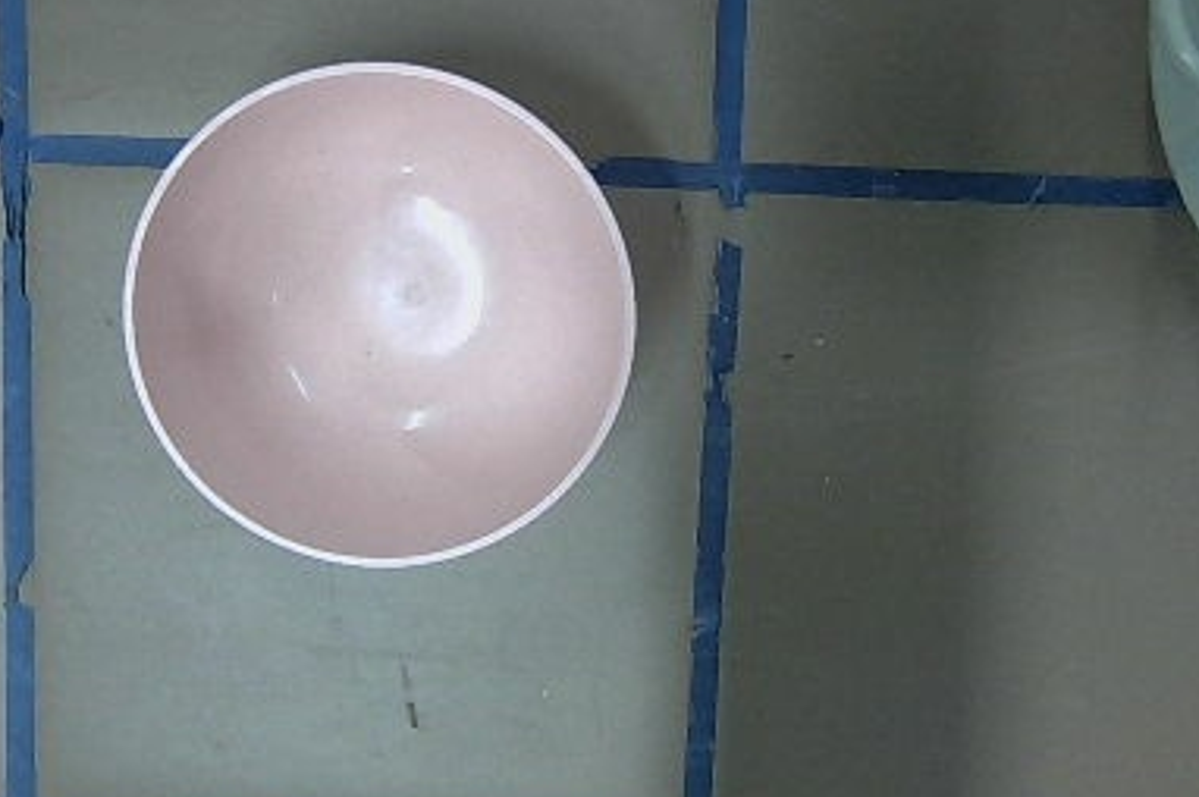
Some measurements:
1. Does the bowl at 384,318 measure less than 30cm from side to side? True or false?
True.
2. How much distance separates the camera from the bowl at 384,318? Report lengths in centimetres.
Approximately 48.8cm.
